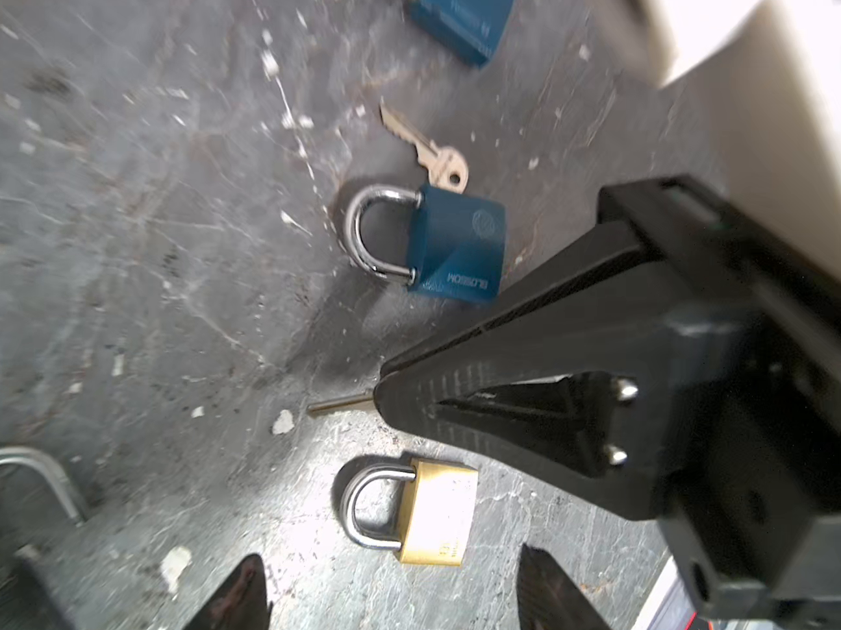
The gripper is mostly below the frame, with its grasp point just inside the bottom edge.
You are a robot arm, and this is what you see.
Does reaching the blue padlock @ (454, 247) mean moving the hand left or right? right
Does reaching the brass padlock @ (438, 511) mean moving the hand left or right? right
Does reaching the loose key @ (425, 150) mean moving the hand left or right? right
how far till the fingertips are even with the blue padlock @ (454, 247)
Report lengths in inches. approximately 3.7 in
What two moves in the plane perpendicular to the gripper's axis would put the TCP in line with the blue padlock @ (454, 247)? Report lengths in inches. right 0.9 in and up 1.7 in
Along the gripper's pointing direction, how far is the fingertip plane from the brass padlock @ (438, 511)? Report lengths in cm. approximately 5.6 cm
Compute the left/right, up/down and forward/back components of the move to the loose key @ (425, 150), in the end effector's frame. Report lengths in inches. right 0.5 in, up 2.8 in and forward 4.7 in
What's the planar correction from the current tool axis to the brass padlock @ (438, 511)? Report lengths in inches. right 0.7 in and down 1.6 in
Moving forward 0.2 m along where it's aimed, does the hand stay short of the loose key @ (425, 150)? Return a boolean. false
